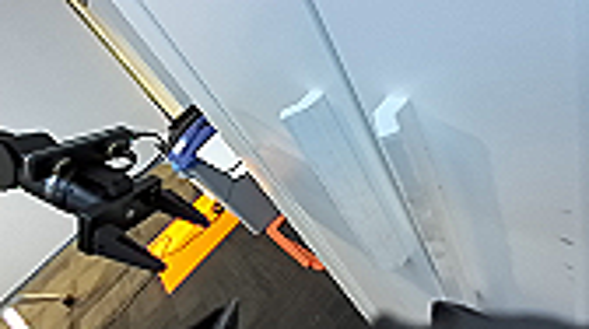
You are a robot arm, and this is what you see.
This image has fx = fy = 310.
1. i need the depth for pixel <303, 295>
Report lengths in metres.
approx. 1.34 m
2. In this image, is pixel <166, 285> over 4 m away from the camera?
no
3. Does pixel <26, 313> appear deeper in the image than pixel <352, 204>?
yes
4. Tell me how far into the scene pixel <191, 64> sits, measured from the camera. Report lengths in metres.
approx. 0.41 m
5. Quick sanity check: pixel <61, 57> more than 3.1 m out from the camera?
no
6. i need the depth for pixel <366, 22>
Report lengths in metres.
approx. 0.15 m
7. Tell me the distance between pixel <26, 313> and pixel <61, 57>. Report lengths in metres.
approx. 2.04 m
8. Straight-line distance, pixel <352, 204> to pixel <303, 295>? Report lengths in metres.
approx. 1.20 m
